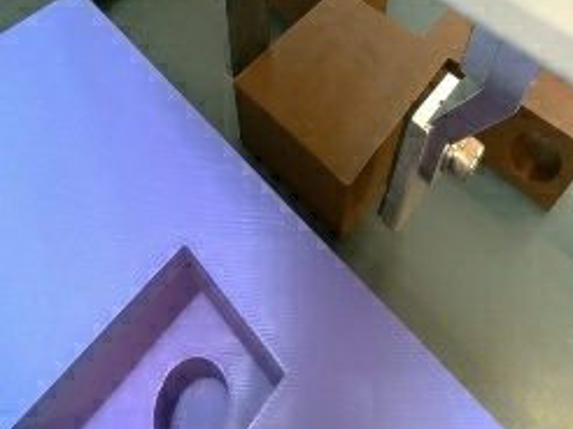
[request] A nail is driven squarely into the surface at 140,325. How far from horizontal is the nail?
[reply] 1°.
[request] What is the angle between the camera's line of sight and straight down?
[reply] 33°.
